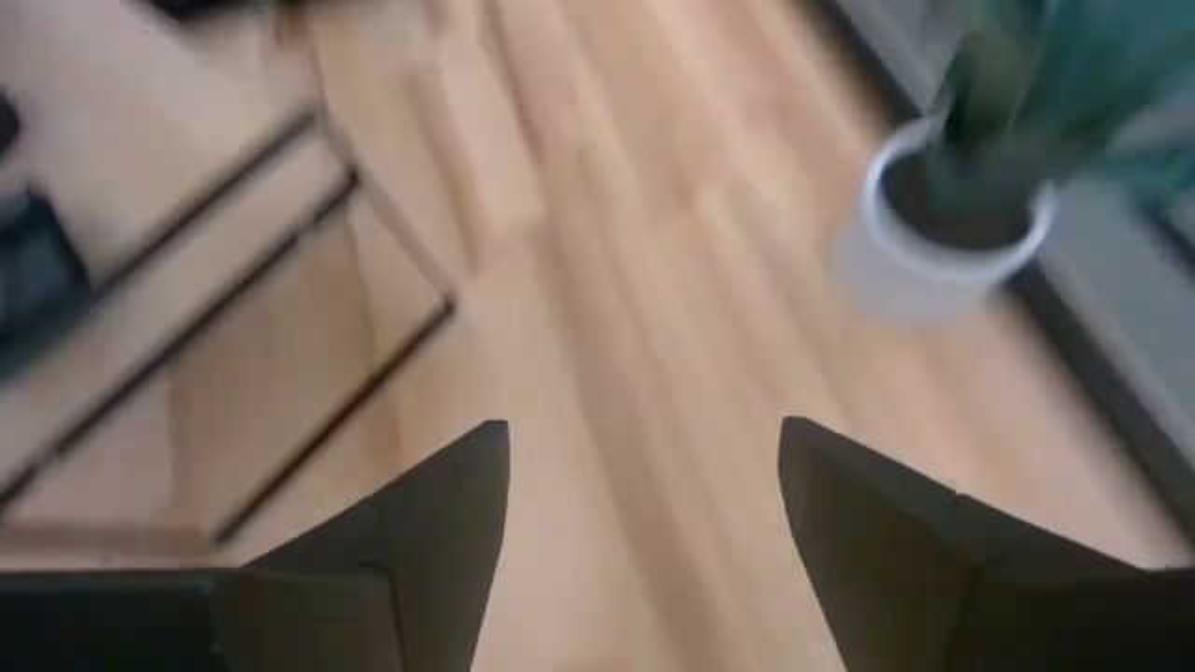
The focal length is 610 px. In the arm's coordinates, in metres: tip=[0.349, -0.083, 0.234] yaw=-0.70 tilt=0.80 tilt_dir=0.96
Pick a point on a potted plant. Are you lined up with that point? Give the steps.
Potted plant: at (1068, 64)
Where the gripper would land if lowered vertically: (649, 561)
Error right in the picture ≈ 0.179 m
Error up in the picture ≈ 0.181 m
Picture right, in the arm's axes = (cos(yaw), sin(yaw)) = (cos(-0.70), sin(-0.70)) = (0.765, -0.644)
Picture up, in the arm's axes = (-sin(yaw), cos(yaw)) = (0.644, 0.765)
Move = error right × picture right + error up × picture up = 0.179 × (0.765, -0.644) + 0.181 × (0.644, 0.765) = (0.253, 0.023) m
Target = tip + move = (0.349, -0.083) + (0.253, 0.023) = (0.602, -0.060) m
Length of the move = √(0.253² + 0.023²) = 0.254 m
Lined up (within 0.02 m)? 0.254 ≥ 0.02, so no
